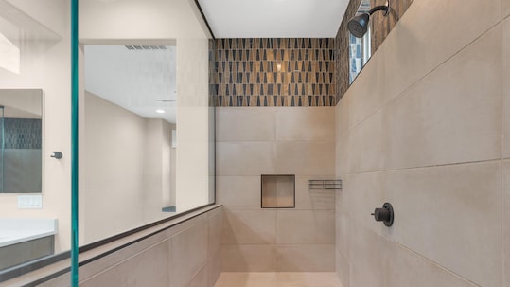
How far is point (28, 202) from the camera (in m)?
0.548
